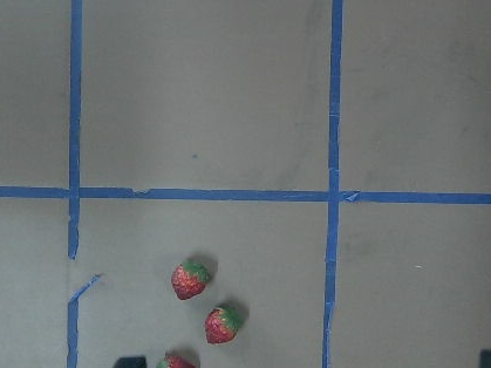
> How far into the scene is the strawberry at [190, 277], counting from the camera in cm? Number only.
48.7
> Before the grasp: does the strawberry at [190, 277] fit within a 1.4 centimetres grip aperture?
no
